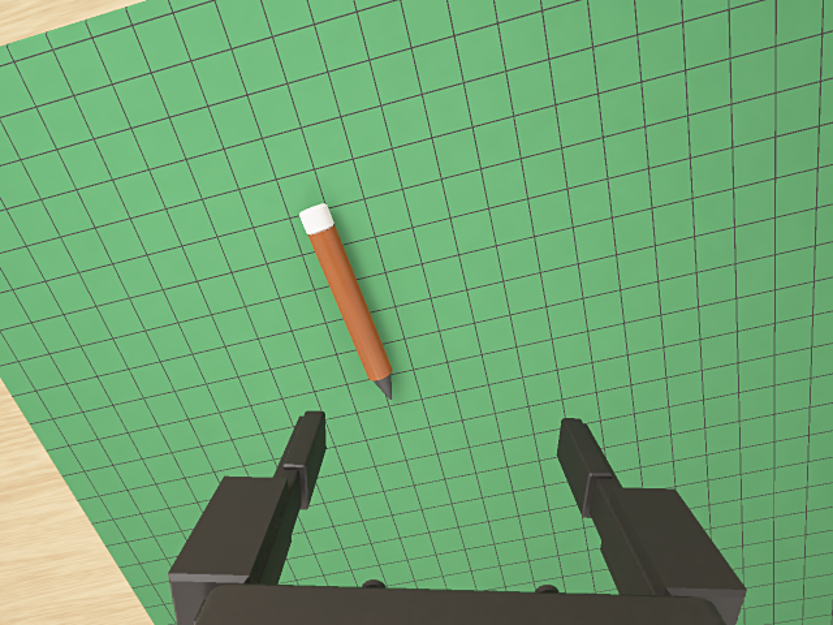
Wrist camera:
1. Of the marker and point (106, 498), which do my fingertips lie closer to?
the marker
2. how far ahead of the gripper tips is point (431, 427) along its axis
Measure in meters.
approx. 0.135 m
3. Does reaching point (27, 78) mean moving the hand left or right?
left
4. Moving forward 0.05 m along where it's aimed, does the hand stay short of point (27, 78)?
yep
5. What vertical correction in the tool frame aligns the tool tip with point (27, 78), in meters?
0.126 m up
